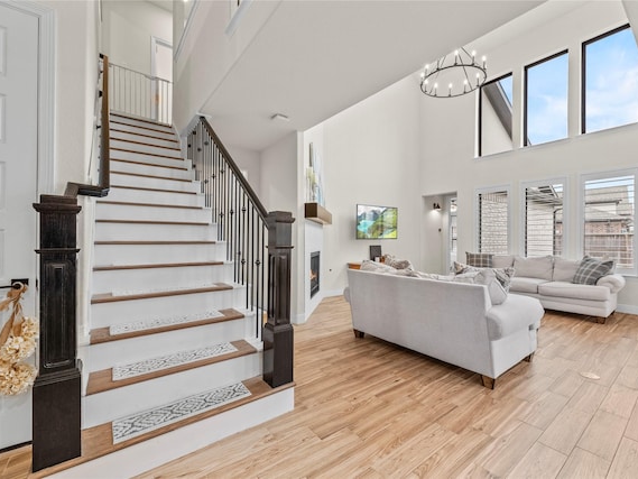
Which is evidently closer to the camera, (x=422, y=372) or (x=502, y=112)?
(x=422, y=372)

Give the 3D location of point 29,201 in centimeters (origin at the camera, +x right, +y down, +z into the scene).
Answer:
(-161, -21, 179)

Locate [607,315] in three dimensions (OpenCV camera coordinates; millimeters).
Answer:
(4055, 1071, 4167)

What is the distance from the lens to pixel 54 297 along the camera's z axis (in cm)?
142

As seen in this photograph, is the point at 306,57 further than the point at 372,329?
No

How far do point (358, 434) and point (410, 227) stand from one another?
671 cm

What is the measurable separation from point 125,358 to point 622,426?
3.16 meters

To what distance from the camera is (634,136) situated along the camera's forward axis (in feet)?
15.7

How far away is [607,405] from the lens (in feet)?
6.89

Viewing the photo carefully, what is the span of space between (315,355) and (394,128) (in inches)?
247

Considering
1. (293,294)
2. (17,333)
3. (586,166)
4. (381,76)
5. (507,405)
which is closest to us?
(17,333)

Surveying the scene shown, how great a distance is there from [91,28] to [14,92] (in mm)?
842

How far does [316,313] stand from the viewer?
15.9 feet

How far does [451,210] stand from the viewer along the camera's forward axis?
8097 mm

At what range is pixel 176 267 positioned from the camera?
2660 mm

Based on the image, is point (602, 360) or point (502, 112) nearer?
point (602, 360)

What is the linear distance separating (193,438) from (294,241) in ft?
9.27

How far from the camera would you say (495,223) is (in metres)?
6.72

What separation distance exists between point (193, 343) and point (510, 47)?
8274 mm

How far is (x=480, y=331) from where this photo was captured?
237 cm

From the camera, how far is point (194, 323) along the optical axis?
2.21 metres

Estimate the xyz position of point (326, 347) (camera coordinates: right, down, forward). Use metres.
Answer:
(0.09, 1.16, 3.32)

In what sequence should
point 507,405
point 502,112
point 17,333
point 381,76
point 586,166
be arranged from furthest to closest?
point 502,112 > point 586,166 > point 381,76 > point 507,405 > point 17,333
